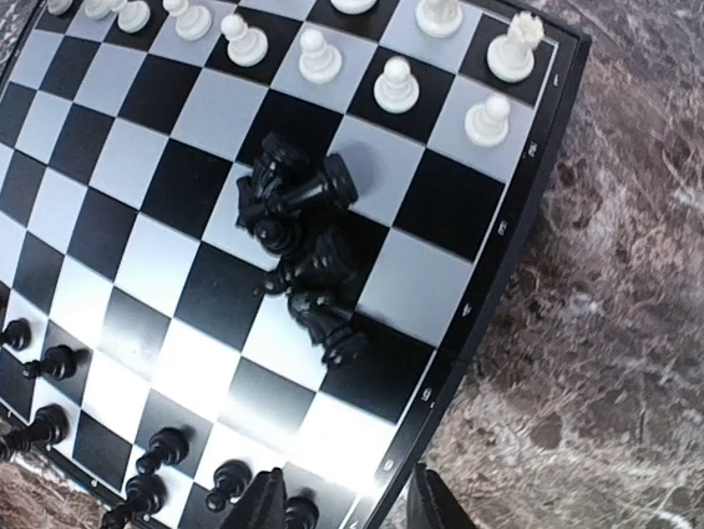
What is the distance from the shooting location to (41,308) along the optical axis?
16.3cm

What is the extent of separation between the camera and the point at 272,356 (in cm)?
15.2

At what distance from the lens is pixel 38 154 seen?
0.163 m

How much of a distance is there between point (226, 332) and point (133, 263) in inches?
1.91

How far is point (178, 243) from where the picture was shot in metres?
0.155

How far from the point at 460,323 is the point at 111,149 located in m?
0.158

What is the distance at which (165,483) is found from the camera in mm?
158

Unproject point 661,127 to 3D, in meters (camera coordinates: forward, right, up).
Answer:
(0.152, 0.140, 0.062)

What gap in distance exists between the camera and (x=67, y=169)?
0.528 feet

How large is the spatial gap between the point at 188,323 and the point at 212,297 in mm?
15

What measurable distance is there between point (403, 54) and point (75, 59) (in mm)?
155

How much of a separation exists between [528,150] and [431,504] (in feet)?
0.399

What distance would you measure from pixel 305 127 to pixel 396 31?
52 millimetres

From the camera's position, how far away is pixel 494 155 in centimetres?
14.5

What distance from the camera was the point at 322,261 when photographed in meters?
0.135

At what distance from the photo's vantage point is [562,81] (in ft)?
0.465

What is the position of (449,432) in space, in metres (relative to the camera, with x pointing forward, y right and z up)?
(0.163, 0.040, -0.068)

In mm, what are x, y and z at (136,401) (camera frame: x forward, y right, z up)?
(158, -91, -57)
